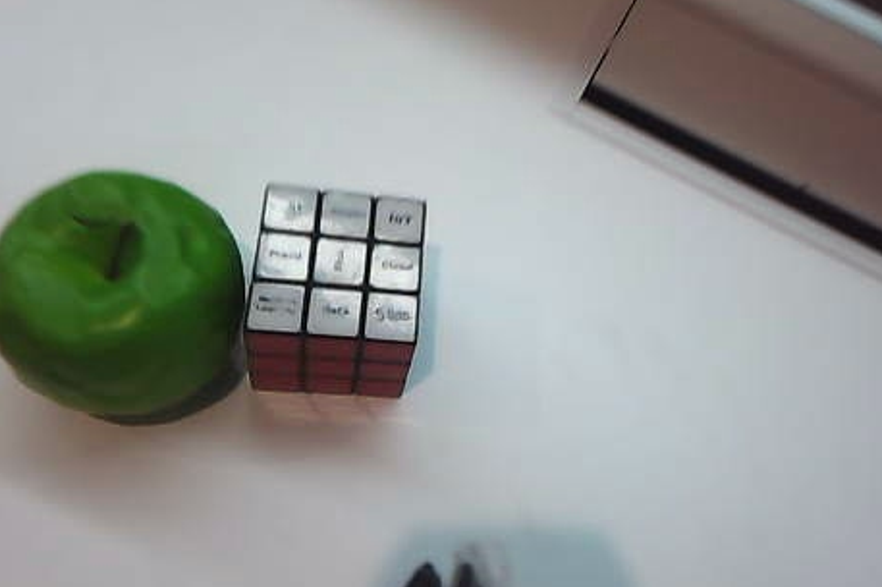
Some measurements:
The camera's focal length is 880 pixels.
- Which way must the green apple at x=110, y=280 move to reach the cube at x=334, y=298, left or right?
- Right
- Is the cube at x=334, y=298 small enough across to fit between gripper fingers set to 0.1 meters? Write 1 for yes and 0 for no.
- 1
